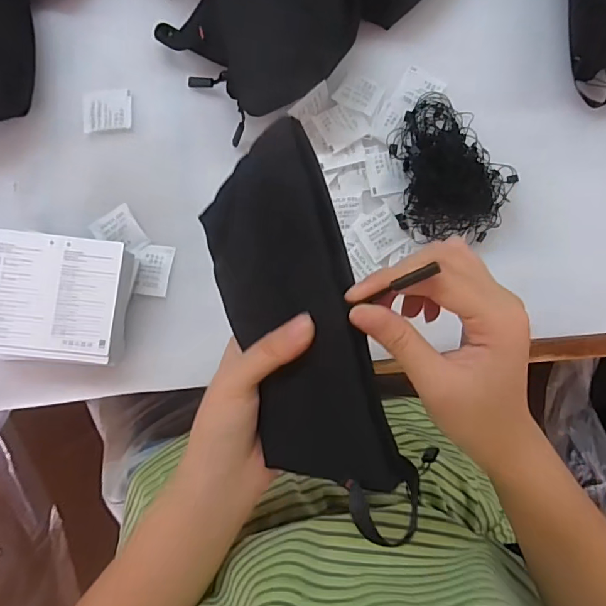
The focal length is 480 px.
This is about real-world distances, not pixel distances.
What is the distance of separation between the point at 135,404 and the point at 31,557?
355mm

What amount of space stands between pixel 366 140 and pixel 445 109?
0.077 m

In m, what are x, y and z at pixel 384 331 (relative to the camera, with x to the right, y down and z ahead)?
(0.040, 0.013, 0.226)

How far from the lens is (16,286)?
1.322 ft

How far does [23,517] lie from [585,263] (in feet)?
2.589

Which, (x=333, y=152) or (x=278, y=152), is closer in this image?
(x=278, y=152)

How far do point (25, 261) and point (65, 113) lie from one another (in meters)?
0.135

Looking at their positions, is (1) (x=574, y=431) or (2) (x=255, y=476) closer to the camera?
(2) (x=255, y=476)

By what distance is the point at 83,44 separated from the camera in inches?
16.77

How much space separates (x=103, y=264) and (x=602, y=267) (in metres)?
0.434

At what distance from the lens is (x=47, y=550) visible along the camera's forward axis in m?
0.761

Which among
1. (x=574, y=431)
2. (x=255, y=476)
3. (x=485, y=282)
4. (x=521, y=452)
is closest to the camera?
(x=485, y=282)

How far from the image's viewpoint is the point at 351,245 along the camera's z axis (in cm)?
41.7

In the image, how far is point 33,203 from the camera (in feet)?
1.445

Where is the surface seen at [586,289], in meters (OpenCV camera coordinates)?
(0.264, -0.013, 0.414)

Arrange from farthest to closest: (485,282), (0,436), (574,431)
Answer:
1. (0,436)
2. (574,431)
3. (485,282)

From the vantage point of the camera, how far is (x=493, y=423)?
9.49 inches

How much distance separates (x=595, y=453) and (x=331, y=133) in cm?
45.6

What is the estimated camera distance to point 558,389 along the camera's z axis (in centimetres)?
56.3

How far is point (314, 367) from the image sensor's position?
0.828ft

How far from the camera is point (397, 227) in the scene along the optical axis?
0.415m

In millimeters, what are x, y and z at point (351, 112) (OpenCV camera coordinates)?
(45, -172, 413)
